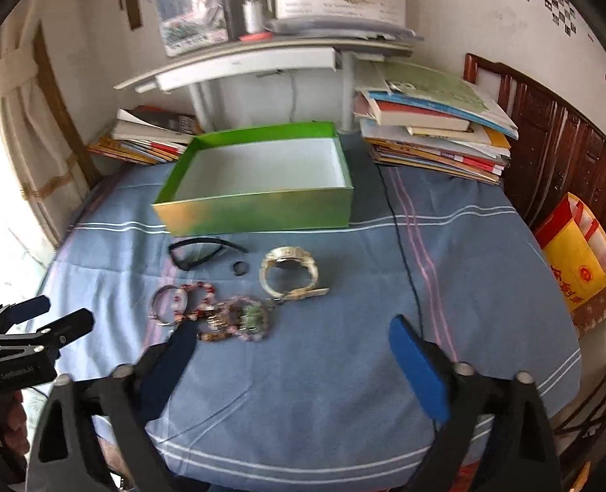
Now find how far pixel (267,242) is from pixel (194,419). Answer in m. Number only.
0.247
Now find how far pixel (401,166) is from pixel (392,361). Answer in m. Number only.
0.346
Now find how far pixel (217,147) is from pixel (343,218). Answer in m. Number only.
0.296
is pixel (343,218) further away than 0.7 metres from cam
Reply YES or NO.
NO.
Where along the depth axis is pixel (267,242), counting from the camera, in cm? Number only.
34.3
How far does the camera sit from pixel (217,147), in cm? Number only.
44.7
